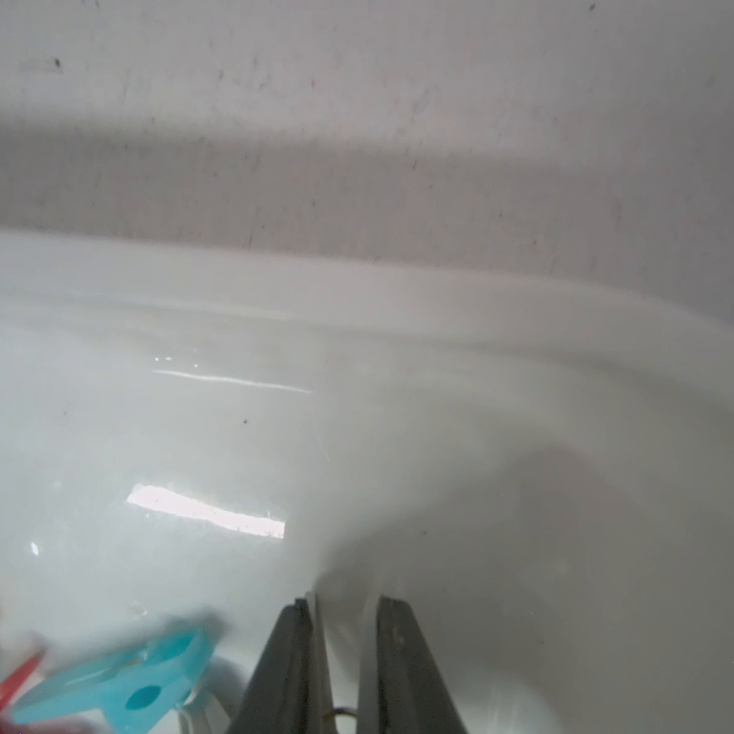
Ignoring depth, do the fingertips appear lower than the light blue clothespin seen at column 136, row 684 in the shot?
no

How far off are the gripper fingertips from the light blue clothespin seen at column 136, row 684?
0.054 metres

